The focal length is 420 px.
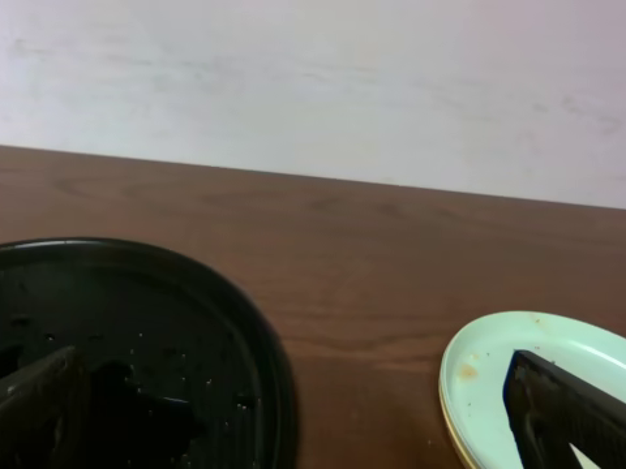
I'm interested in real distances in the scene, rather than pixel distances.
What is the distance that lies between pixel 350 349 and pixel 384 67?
0.37m

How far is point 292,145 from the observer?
59.0 centimetres

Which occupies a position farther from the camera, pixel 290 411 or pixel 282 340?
pixel 282 340

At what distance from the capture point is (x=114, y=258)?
37.6cm

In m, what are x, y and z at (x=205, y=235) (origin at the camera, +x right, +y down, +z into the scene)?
(-0.116, 0.001, 0.450)

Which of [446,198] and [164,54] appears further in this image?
[446,198]

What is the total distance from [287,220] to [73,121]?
13.61 inches

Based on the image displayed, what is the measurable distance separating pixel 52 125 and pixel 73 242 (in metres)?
0.30

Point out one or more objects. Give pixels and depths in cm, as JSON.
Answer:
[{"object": "yellow edge beneath", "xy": [453, 433], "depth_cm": 25.7}]

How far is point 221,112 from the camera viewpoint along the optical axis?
564 millimetres

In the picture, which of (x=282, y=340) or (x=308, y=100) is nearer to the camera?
(x=282, y=340)

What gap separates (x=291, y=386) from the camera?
0.29m

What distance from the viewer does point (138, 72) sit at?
0.54 metres

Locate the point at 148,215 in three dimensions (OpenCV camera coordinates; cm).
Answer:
(-18.8, -2.2, 47.3)

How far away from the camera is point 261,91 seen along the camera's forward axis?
1.804ft

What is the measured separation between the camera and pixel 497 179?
0.61m

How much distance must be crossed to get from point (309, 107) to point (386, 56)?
0.375 ft

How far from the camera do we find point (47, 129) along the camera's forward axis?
1.901ft
